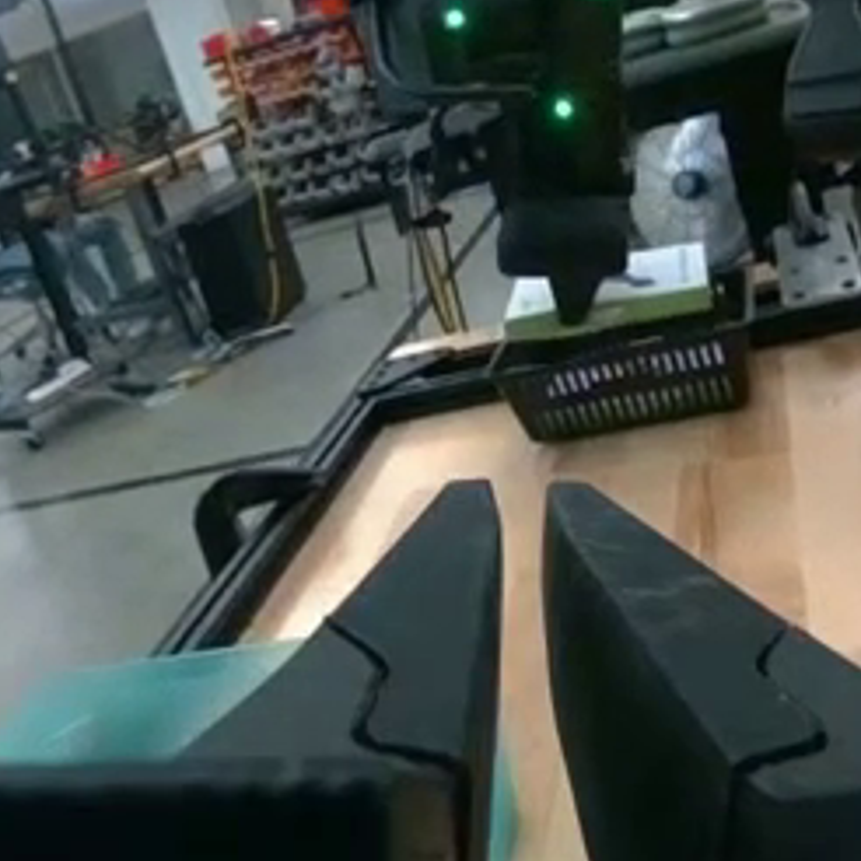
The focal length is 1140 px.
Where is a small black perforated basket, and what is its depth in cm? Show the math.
Pixel: (659, 372)
Edges: (510, 405), (746, 341)
Apparent size = √((746 - 510)² + (405 - 341)²) = 245 px
Actual size ≈ 13.5 cm
Distance = focal length × actual size / apparent size = 1140 × 13.5 / 245 = 62.8 cm
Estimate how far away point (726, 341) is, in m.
0.618
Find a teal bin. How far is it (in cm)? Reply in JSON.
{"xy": [113, 712], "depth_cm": 41.1}
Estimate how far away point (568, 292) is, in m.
0.610
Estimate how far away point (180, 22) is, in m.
5.146
